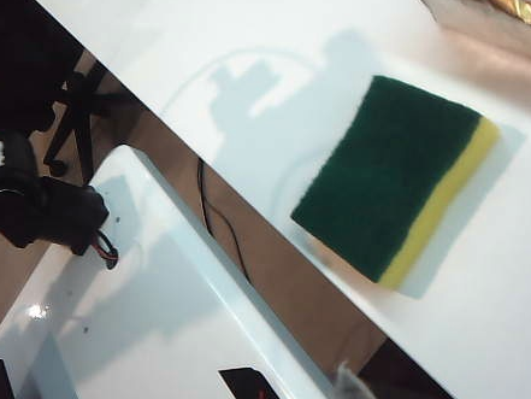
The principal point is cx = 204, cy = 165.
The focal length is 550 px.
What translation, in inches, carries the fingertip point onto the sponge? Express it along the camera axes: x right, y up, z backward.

(4.8, 1.9, -7.9)

